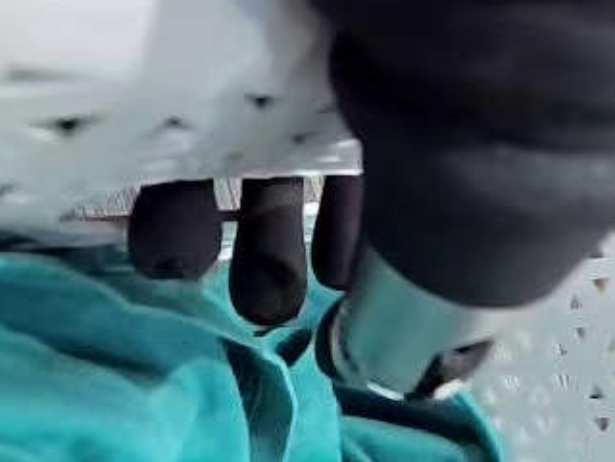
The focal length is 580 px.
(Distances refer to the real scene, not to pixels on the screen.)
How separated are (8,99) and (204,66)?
0.024 meters

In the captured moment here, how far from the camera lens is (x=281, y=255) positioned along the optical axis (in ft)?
0.432

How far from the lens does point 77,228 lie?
0.124 m

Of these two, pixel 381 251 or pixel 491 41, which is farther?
pixel 381 251

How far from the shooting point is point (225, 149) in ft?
0.320

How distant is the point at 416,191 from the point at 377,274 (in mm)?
18

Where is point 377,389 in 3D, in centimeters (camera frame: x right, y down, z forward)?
(1.2, 2.7, 10.3)

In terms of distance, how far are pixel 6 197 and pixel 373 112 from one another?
0.224 feet

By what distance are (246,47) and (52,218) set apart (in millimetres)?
61

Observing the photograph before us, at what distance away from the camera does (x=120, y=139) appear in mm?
84

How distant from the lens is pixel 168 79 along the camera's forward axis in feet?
0.237

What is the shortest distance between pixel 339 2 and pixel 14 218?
7.8cm

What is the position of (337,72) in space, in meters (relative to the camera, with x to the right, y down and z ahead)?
(0.003, -0.019, 0.068)

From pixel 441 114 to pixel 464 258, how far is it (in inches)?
0.77

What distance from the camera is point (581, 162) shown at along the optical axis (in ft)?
0.199

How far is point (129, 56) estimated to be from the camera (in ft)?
0.217

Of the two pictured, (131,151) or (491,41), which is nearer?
(491,41)

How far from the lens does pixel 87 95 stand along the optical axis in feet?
0.231

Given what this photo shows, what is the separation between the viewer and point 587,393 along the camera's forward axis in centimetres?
19.6

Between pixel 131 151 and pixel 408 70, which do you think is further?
pixel 131 151

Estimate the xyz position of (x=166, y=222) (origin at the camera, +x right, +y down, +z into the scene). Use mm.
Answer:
(-29, -2, 117)
